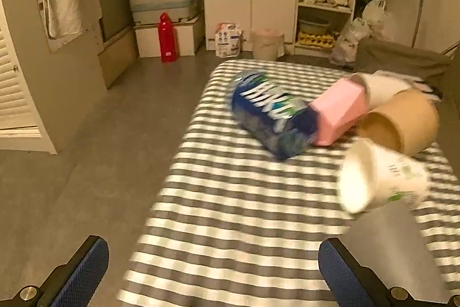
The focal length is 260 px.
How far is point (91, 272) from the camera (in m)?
0.09
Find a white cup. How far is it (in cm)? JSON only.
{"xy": [376, 176], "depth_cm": 18.7}
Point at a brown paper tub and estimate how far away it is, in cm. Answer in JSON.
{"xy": [404, 126], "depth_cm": 22.6}
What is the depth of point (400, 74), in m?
0.95
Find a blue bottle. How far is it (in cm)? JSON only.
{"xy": [279, 118], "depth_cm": 25.0}
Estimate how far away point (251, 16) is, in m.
1.72
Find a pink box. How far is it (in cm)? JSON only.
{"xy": [341, 105], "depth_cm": 28.5}
